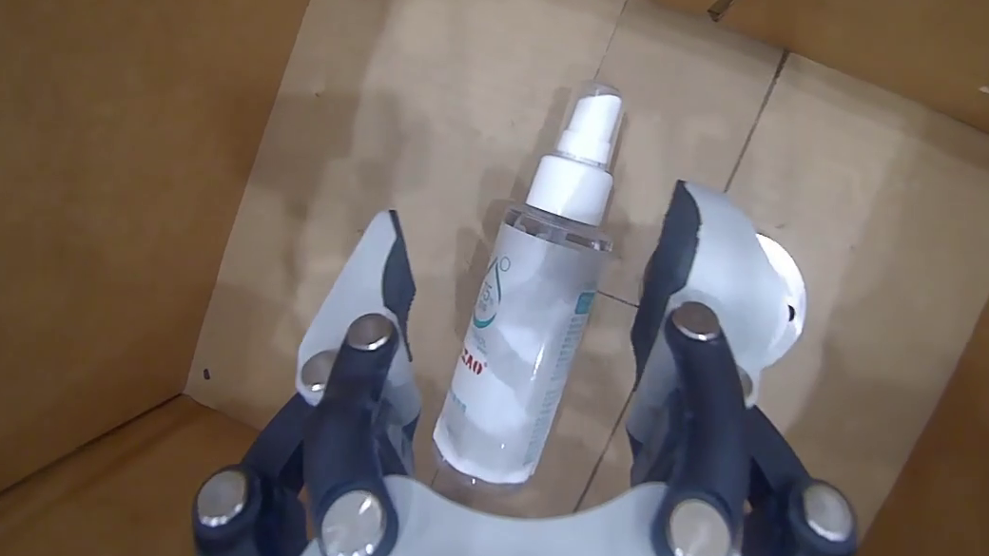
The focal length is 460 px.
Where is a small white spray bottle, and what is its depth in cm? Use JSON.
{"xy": [551, 251], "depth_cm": 14.1}
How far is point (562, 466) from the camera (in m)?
0.18
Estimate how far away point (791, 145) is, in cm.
16.7
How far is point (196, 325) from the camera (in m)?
0.18
